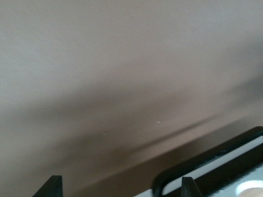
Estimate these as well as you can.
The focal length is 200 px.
distance to point column 223, row 74 minus distance to the handle at column 212, row 170 = 0.157 m.
straight-line distance point column 5, row 80 to the handle at column 212, row 170 = 0.283 m.
distance camera to point column 124, row 160 = 0.335 m.
depth of point column 69, row 78 = 0.291 m.
line length point column 117, row 83 to point column 25, row 31 = 0.142 m.
farther-by point column 117, row 83 vs point column 25, row 31 = 0.052 m.
